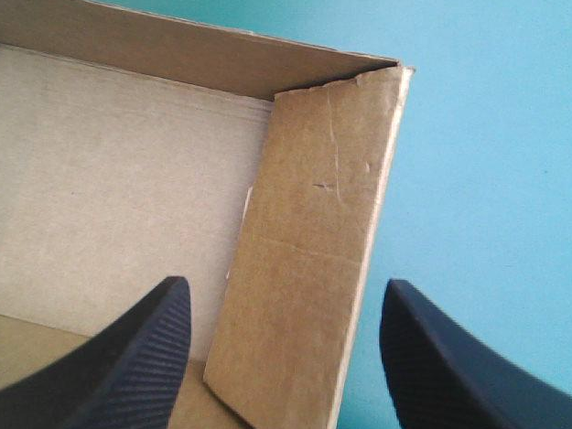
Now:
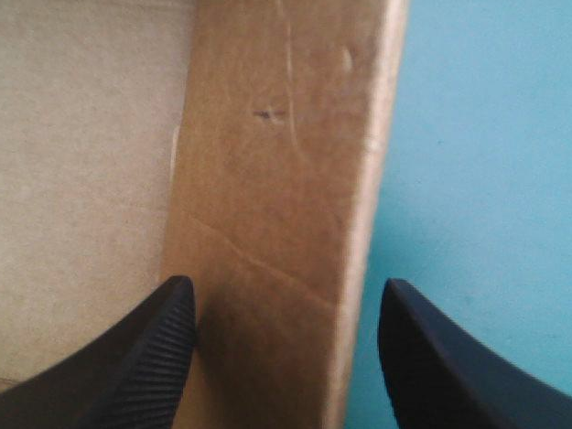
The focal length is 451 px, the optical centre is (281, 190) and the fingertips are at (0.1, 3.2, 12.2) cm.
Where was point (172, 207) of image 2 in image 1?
[245, 233]
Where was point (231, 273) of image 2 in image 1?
[296, 261]
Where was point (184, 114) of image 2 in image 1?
[258, 181]
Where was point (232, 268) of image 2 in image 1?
[297, 259]
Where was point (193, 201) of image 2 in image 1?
[264, 229]
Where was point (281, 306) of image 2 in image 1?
[331, 269]
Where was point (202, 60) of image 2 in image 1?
[275, 153]
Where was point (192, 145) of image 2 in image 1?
[264, 198]
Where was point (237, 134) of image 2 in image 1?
[301, 193]
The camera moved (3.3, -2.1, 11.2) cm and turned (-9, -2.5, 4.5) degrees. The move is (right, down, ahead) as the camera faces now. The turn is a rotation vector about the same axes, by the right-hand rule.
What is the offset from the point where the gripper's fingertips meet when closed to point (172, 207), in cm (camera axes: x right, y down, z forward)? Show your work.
Match in image 1: (245, 233)
Lens distortion: small
Corrected for the turn = (245, 233) rotated by (9, 2.5, -4.5) degrees = (266, 164)
Shift in x = 266 - 172 = 94 px
Pixels from centre = 266 - 281 = -15 px
Depth = (focal length * move right - pixels from centre * move ahead) / shift = (451 * 3.3 - (-15) * 11.2) / 94 = (1488.3 - (-168)) / 94 = 1656.3 / 94 = 17.6 cm
Right of the camera = (x - centre x) * depth / focal length = (172 - 281) * 17.6 / 451 = -4.3 cm
Down from the camera = (y - centre y) * depth / focal length = (207 - 190) * 17.6 / 451 = 0.7 cm
From the fingertips = (right, down, depth) - fingertips = (-4.3, 0.7, 17.6) - (0.1, 3.2, 12.2) = (-4.4, -2.5, 5.4) cm
Between the fingers? no
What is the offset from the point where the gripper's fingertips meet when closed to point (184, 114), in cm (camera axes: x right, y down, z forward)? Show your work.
Match in image 1: (258, 181)
Lens distortion: small
Corrected for the turn = (258, 181) rotated by (9, 2.5, -4.5) degrees = (274, 111)
Shift in x = 274 - 184 = 90 px
Pixels from centre = 274 - 281 = -7 px
Depth = (focal length * move right - pixels from centre * move ahead) / shift = (451 * 3.3 - (-7) * 11.2) / 90 = (1488.3 - (-78.4)) / 90 = 1566.7 / 90 = 17.4 cm
Right of the camera = (x - centre x) * depth / focal length = (184 - 281) * 17.4 / 451 = -3.7 cm
Down from the camera = (y - centre y) * depth / focal length = (114 - 190) * 17.4 / 451 = -2.9 cm
From the fingertips = (right, down, depth) - fingertips = (-3.7, -2.9, 17.4) - (0.1, 3.2, 12.2) = (-3.8, -6.1, 5.2) cm
Between the fingers? no
